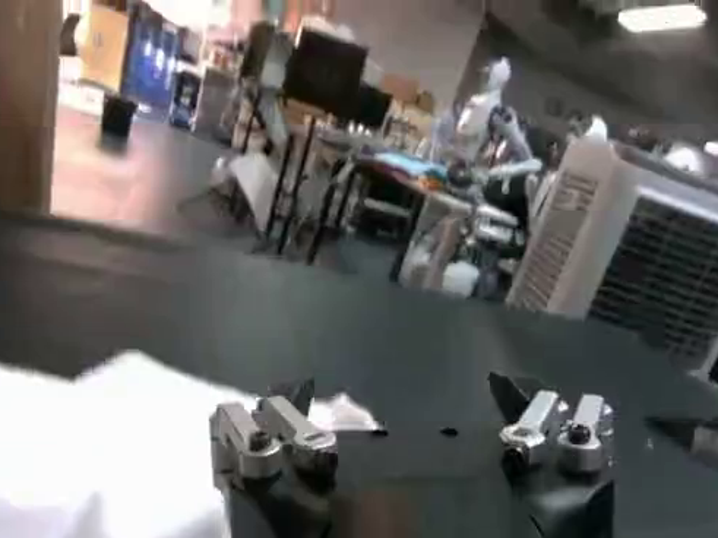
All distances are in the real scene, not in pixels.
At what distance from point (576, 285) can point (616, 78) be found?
6616 mm

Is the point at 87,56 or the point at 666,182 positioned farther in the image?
the point at 87,56

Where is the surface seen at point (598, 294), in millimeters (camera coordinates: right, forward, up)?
(701, 1375, -75)

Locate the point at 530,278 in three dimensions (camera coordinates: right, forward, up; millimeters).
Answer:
(593, 1643, -33)

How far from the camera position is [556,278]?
148.1cm

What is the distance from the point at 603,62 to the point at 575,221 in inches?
258.03

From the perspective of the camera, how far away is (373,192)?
14.195 feet

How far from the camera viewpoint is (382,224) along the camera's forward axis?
14.114 feet

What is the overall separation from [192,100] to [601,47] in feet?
18.63

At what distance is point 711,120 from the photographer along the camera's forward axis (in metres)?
6.05

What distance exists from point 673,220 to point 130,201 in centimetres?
300.4

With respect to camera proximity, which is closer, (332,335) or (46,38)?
(332,335)

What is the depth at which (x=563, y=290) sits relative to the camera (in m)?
1.41

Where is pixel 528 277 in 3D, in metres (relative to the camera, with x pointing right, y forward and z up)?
(0.593, 1.658, -0.028)

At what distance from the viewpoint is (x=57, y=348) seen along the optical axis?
0.35 m

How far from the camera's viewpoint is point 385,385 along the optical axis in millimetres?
432

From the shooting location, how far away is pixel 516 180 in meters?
2.84

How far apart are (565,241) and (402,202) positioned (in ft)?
9.35

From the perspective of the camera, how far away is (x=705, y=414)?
59.4cm

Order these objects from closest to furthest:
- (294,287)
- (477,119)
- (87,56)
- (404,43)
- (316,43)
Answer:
1. (294,287)
2. (316,43)
3. (477,119)
4. (87,56)
5. (404,43)

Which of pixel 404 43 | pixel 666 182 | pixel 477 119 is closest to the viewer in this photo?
pixel 666 182

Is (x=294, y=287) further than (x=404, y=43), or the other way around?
(x=404, y=43)

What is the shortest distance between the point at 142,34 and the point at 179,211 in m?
3.94
